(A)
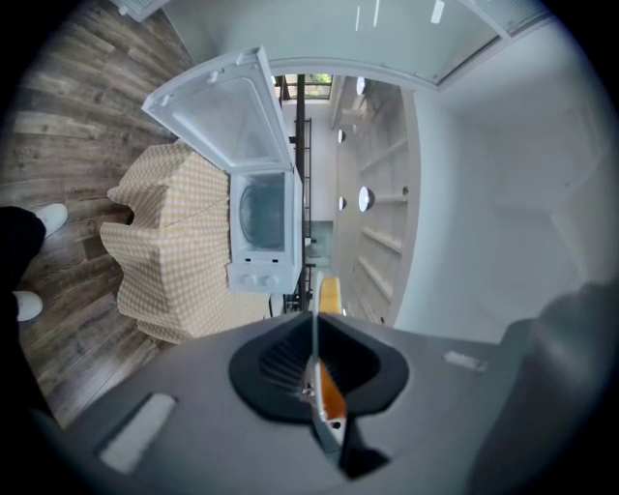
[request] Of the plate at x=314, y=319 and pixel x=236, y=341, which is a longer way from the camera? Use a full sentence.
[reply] Seen from the camera, of the plate at x=314, y=319 and pixel x=236, y=341 the further one is the plate at x=314, y=319.
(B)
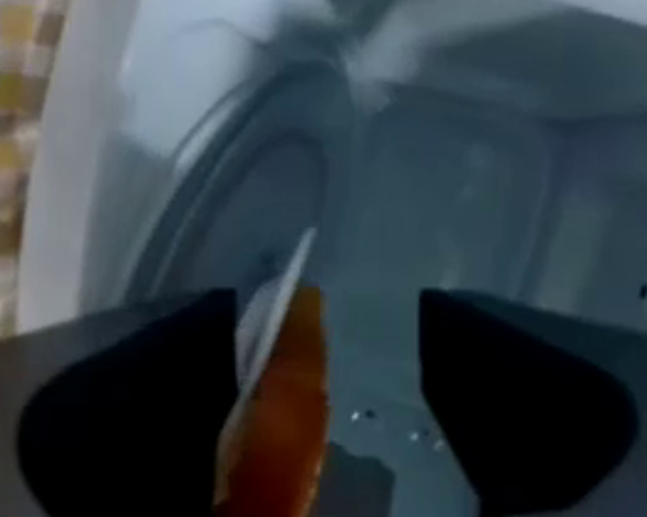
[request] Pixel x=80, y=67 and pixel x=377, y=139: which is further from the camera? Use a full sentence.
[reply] Comparing pixel x=377, y=139 and pixel x=80, y=67, the more distant object is pixel x=377, y=139.
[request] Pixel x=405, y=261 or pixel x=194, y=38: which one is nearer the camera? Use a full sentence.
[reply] In the depth comparison of pixel x=405, y=261 and pixel x=194, y=38, the closer one is pixel x=194, y=38.
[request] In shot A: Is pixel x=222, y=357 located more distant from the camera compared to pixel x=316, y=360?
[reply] No.
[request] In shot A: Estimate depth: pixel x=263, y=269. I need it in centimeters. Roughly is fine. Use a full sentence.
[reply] The range from the camera to pixel x=263, y=269 is 53 centimetres.
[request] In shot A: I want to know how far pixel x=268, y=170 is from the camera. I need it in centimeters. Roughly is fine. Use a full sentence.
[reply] Along the camera's viewing axis, pixel x=268, y=170 is 51 centimetres out.
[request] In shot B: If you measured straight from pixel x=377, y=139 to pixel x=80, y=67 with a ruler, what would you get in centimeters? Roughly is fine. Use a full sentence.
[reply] The straight-line distance between pixel x=377, y=139 and pixel x=80, y=67 is 24 centimetres.
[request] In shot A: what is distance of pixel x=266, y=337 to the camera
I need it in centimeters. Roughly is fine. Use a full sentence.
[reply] From where the picture was taken, pixel x=266, y=337 is about 7 centimetres away.
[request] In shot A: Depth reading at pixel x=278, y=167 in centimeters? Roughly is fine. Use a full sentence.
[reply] In camera coordinates, pixel x=278, y=167 has a depth of 50 centimetres.
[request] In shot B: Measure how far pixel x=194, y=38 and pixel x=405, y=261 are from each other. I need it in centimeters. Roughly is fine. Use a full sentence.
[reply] Between pixel x=194, y=38 and pixel x=405, y=261, the distance is 26 centimetres.
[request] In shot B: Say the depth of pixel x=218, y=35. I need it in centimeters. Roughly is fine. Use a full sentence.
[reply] The camera is separated from pixel x=218, y=35 by 10 centimetres.
